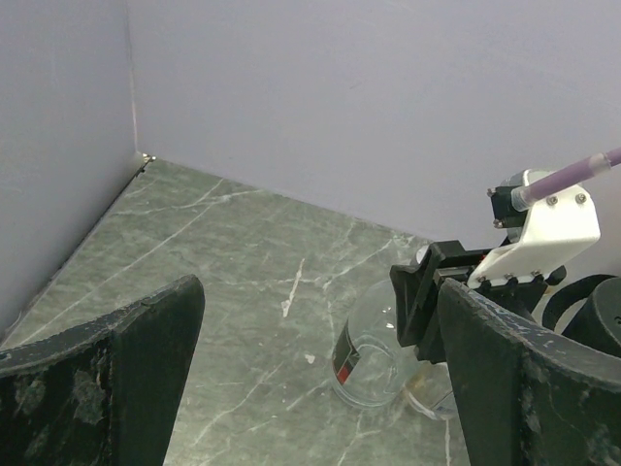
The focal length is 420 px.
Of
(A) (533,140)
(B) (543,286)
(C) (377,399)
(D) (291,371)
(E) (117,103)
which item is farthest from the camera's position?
(E) (117,103)

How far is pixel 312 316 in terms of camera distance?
1.830 ft

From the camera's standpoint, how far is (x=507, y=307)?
25.9 centimetres

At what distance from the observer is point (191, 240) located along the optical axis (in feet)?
1.980

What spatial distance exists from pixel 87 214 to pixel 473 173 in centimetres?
55.7

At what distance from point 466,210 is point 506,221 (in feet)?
1.472

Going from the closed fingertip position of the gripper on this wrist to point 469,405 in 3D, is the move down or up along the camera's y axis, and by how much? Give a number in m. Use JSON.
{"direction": "down", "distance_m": 0.029}

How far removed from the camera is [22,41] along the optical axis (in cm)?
41.2

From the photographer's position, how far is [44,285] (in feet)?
1.736

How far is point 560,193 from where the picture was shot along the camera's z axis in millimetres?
215

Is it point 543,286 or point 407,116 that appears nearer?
point 543,286

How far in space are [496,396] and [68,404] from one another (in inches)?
3.44

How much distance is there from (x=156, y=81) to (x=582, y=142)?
0.607 meters

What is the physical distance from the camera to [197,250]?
23.36 inches

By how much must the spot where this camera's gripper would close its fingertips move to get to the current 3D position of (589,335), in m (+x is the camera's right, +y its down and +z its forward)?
(0.113, 0.024, 0.016)

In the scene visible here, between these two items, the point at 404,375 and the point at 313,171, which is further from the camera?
the point at 313,171

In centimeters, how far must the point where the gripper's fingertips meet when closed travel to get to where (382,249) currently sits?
52.9

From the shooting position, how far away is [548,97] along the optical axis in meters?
0.514

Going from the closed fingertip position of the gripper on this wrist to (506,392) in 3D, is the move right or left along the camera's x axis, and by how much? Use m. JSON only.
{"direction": "right", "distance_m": 0.039}

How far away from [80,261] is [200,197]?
0.191 metres

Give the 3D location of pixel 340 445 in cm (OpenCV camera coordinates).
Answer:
(3.3, 23.2, 45.4)

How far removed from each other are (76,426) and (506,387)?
85 mm

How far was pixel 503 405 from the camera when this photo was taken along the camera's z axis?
89 mm

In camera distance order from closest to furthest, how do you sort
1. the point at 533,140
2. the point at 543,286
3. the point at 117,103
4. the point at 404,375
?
the point at 543,286 → the point at 404,375 → the point at 533,140 → the point at 117,103

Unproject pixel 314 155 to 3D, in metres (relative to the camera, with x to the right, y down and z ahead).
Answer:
(0.008, -0.119, 0.650)

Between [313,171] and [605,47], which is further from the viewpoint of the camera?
[313,171]

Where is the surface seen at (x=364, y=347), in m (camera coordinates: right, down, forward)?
(0.053, 0.112, 0.408)
